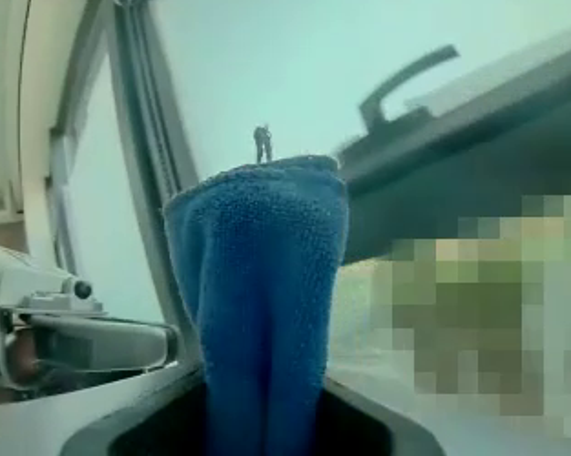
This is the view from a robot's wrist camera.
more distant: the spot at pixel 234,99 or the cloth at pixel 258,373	the spot at pixel 234,99
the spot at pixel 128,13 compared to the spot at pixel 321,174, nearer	the spot at pixel 321,174
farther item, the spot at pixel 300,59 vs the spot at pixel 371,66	the spot at pixel 300,59
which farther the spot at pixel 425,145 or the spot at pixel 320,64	the spot at pixel 320,64
